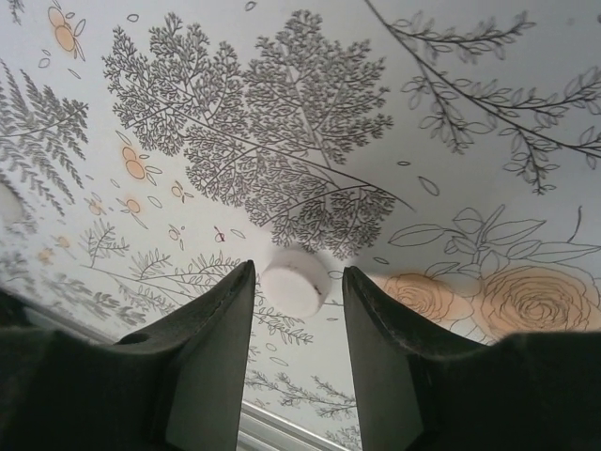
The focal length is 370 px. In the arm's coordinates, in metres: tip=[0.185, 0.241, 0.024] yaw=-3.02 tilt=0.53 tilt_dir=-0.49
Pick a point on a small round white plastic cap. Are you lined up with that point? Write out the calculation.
Small round white plastic cap: pixel (294, 281)
Spot straight below the gripper: (311, 253)
Gap right in the image ≈ -0.006 m
Gap up in the image ≈ -0.012 m
Image right, in the arm's axes = (cos(yaw), sin(yaw)) = (cos(-3.02), sin(-3.02)) = (-0.993, -0.121)
Image up, in the arm's axes = (-sin(yaw), cos(yaw)) = (0.121, -0.993)
Move = gap right · image right + gap up · image up = -0.006 · (-0.993, -0.121) + (-0.012) · (0.121, -0.993) = (0.005, 0.013) m
Target = tip + move = (0.185, 0.241) + (0.005, 0.013) = (0.190, 0.254) m
Length of the move = √(0.005² + 0.013²) = 0.014 m
Lined up (within 0.02 m)? 0.014 < 0.02, so yes
